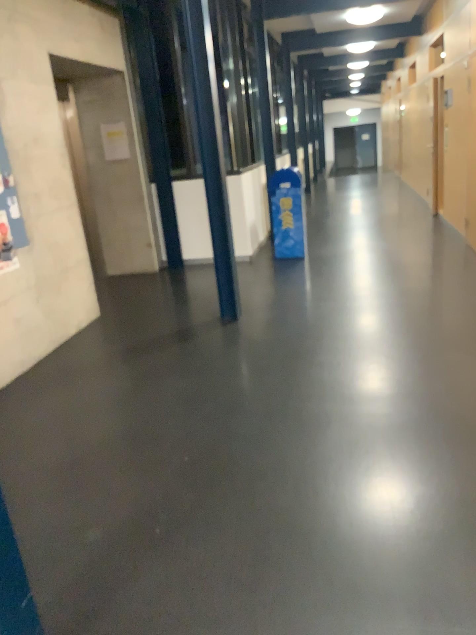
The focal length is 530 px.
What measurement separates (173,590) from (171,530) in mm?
302

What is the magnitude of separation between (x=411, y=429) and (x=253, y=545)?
1.06 metres

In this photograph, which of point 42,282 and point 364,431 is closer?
point 364,431

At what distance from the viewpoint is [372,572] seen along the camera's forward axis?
1.81 metres

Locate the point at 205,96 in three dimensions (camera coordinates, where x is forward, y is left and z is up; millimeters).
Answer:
(4098, 238, 1637)

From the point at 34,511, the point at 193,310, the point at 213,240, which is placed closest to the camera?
the point at 34,511

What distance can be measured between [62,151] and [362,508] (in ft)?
12.8

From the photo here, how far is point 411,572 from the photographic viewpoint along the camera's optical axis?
179cm

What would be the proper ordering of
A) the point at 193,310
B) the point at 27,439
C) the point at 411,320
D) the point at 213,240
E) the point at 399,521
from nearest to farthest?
the point at 399,521 → the point at 27,439 → the point at 411,320 → the point at 213,240 → the point at 193,310

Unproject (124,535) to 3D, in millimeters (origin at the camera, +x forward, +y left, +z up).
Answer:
(2119, 447, -892)

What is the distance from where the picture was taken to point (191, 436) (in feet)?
9.21

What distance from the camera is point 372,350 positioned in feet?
11.9

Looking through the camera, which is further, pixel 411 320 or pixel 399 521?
pixel 411 320

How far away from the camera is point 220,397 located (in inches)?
127

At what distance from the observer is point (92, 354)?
4.11 m

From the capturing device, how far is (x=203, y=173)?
4.28 metres

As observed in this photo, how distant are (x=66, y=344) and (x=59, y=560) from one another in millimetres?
2545

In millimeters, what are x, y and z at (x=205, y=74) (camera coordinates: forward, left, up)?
(4074, 237, 1798)

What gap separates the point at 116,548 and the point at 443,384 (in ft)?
6.44

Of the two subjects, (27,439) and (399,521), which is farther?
(27,439)

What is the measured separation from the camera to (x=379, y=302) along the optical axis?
4492 millimetres

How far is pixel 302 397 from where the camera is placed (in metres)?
3.10

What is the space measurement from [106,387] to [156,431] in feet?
2.53
